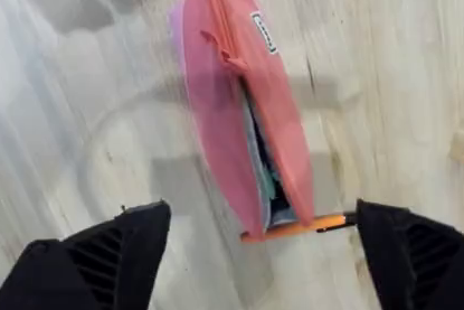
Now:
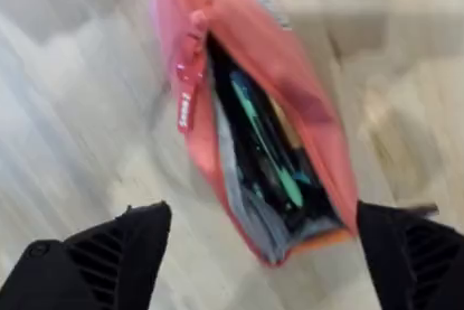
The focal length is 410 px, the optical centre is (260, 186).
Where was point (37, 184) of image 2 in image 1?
[24, 152]
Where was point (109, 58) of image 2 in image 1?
[122, 49]
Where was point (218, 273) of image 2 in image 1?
[184, 256]
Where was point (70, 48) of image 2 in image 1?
[88, 34]
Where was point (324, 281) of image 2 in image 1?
[276, 269]
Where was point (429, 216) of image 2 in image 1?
hidden
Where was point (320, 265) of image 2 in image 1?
[274, 255]
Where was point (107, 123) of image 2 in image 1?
[108, 105]
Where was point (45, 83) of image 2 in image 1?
[56, 60]
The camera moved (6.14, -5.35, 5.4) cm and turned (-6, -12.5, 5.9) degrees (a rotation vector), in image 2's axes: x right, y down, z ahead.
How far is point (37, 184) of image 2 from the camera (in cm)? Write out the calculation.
In image 1: (24, 152)
Lens distortion: small
Corrected for the turn = (24, 152) rotated by (6, 12.5, -5.9) degrees = (125, 132)
Disparity in x = 125 - 37 = 88 px
Pixels from centre = 125 - 260 = -135 px
Depth = (focal length · move right - pixels from centre · move ahead) / disparity = (410 · 6.14 - (-135) · 5.4) / 88 = (2517.4 - (-729)) / 88 = 3246.4 / 88 = 36.9 cm
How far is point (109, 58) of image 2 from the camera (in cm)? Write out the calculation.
In image 1: (122, 49)
Lens distortion: small
Corrected for the turn = (122, 49) rotated by (6, 12.5, -5.9) degrees = (198, 18)
Disparity in x = 198 - 109 = 89 px
Pixels from centre = 198 - 260 = -62 px
Depth = (focal length · move right - pixels from centre · move ahead) / disparity = (410 · 6.14 - (-62) · 5.4) / 89 = (2517.4 - (-334.8)) / 89 = 2852.2 / 89 = 32.0 cm
